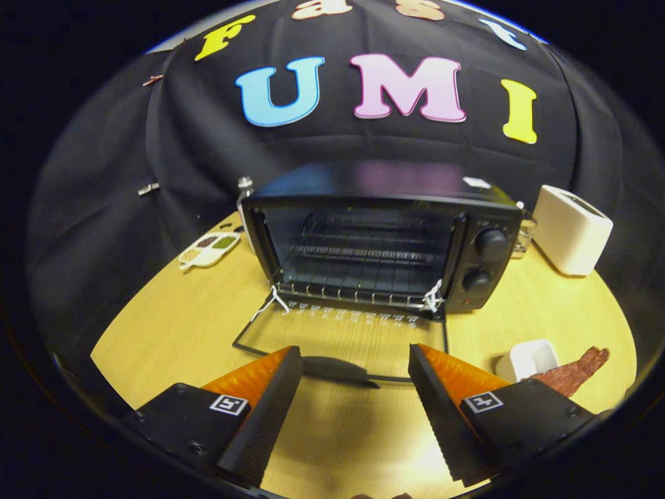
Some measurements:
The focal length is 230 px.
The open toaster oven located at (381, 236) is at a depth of 40.6 cm.
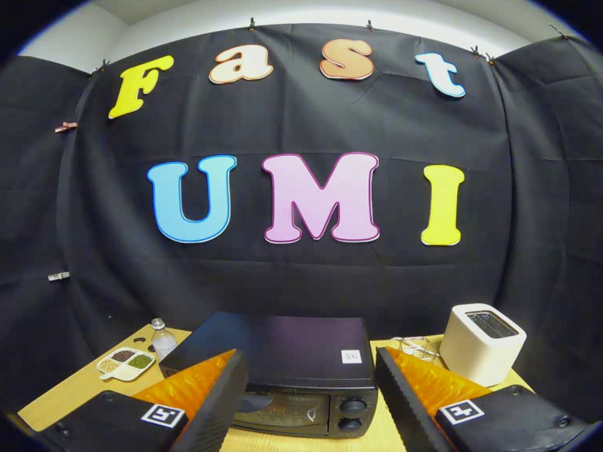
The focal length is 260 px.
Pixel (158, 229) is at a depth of 81.5 cm.
